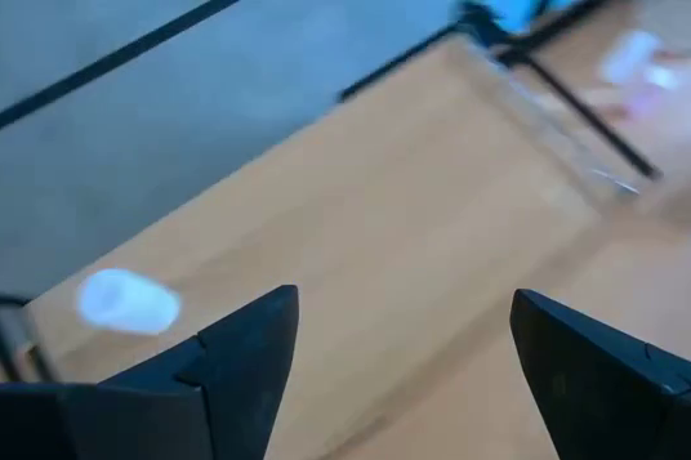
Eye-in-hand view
quick check: the white medicine bottle @ (126,300) left or right of the tool tip That's left.
How far in the gripper's pointing direction does the white medicine bottle @ (126,300) lie beyond the fingertips? Something like 109 millimetres.
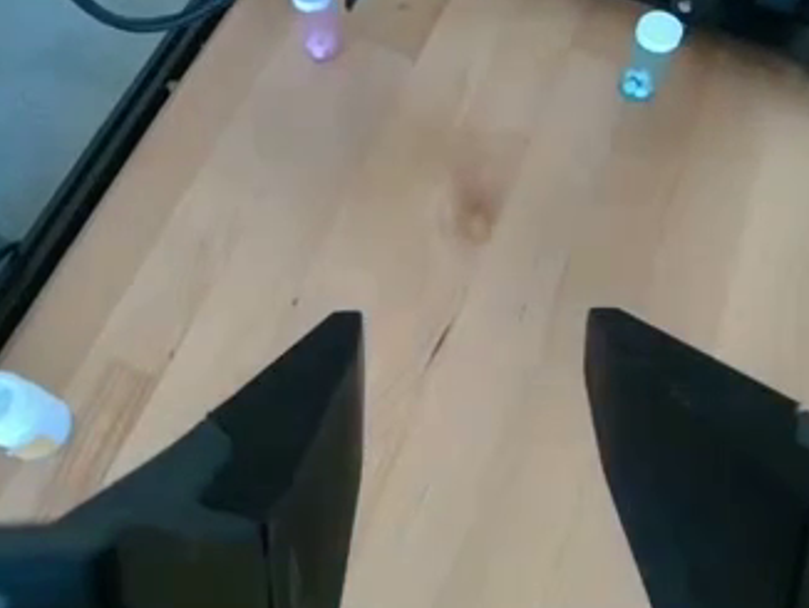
quick check: the pale yellow bottle @ (18,418) left or right of the tool tip That's left.
How far in the gripper's pointing direction does the pale yellow bottle @ (18,418) lie beyond the fingertips? Something like 242 millimetres.
